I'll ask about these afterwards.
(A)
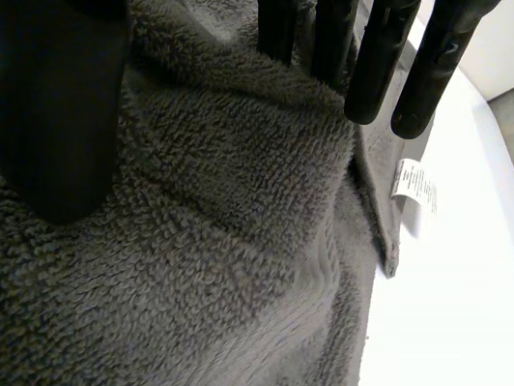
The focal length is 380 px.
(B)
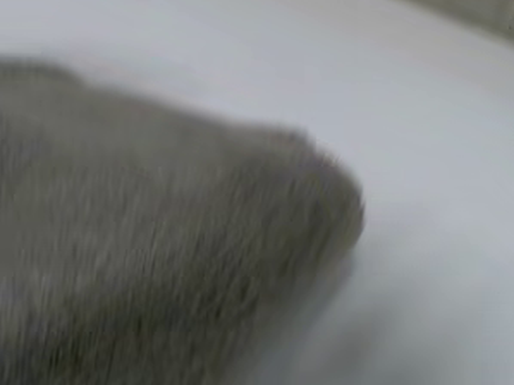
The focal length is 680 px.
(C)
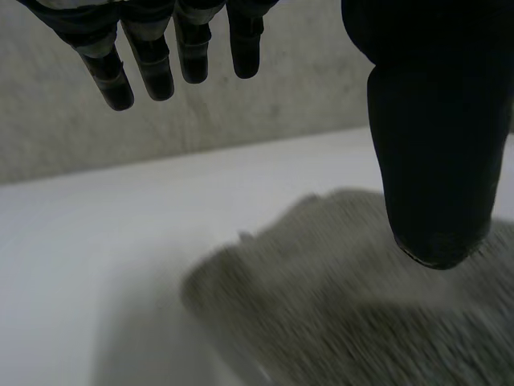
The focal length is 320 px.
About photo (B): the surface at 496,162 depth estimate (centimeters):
43.4
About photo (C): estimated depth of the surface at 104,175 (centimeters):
60.3
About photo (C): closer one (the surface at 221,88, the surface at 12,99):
surface at 12,99
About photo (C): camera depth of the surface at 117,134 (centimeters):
63.1
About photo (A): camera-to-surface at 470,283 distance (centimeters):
31.1
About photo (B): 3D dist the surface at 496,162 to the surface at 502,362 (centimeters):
18.7
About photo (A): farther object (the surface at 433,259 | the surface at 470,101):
surface at 470,101
